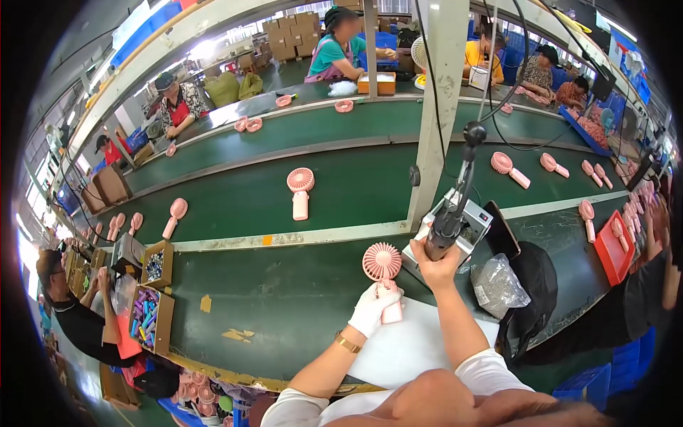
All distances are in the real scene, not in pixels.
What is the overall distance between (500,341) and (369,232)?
0.458 m

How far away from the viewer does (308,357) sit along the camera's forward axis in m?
0.412

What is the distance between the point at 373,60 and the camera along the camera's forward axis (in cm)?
82.7

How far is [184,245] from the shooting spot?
598mm

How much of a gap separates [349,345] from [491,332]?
336mm

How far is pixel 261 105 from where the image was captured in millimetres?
1120

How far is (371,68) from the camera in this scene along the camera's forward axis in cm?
86.3

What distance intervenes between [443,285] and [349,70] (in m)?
1.320

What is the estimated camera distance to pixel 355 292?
19.94 inches

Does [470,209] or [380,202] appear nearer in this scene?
[470,209]

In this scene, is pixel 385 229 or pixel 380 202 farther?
pixel 380 202

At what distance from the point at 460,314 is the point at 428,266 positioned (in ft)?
0.431

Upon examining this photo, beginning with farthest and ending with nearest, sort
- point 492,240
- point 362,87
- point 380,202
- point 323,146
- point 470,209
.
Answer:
point 362,87 > point 323,146 > point 380,202 > point 492,240 > point 470,209

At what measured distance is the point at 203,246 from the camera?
23.36 inches

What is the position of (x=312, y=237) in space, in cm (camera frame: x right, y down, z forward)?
(-11.1, 5.7, 58.8)

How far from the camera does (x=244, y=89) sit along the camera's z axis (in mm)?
2609

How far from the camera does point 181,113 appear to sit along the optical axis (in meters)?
1.254

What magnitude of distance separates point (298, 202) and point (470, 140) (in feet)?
1.816

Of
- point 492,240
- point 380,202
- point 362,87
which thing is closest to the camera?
point 492,240

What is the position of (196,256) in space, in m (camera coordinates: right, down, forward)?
(-0.512, 0.133, 0.572)

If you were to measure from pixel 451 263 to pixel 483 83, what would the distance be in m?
1.270

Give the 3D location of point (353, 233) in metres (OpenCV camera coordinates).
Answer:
(0.000, 0.047, 0.580)
